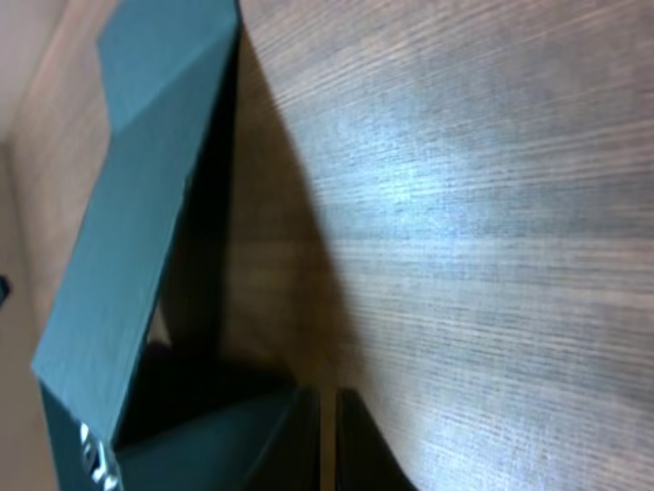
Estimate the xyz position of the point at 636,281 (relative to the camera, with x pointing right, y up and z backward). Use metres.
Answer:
(0.069, -0.008, -0.097)

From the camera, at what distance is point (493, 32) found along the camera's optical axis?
0.367 ft

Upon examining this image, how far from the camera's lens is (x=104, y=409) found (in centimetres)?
16.3

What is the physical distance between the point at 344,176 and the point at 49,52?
1.459 feet

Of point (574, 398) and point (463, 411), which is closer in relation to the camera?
point (574, 398)

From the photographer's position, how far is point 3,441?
30.82 inches

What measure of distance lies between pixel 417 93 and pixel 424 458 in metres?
0.120

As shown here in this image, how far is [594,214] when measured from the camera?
0.101 meters

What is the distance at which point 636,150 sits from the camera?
9.3cm

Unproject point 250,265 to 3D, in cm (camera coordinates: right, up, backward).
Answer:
(-3.8, -1.0, -21.6)

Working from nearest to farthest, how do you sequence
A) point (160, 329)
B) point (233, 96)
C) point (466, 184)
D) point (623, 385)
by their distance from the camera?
point (623, 385)
point (466, 184)
point (233, 96)
point (160, 329)

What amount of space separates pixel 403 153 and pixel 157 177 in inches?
4.98

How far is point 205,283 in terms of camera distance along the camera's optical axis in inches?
10.03

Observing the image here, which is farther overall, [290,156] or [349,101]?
[290,156]

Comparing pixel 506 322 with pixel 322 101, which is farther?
pixel 322 101

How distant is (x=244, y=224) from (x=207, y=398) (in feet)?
0.266

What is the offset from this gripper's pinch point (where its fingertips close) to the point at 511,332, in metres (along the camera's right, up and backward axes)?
(0.050, 0.011, -0.025)

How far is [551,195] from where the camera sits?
0.108 m

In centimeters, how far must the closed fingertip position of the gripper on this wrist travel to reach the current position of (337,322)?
7.9

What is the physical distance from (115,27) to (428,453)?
0.324 m

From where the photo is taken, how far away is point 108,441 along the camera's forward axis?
0.503 feet

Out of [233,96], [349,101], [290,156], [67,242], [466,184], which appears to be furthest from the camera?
[67,242]

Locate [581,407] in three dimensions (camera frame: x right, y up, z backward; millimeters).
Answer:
(64, -40, -109)

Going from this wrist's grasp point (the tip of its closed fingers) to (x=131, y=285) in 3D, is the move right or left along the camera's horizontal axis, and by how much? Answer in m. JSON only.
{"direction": "left", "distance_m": 0.083}

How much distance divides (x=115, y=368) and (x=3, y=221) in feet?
2.844

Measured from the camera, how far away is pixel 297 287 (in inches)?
7.49

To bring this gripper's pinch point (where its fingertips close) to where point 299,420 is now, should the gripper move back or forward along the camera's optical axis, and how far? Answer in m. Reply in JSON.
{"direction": "back", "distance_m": 0.020}
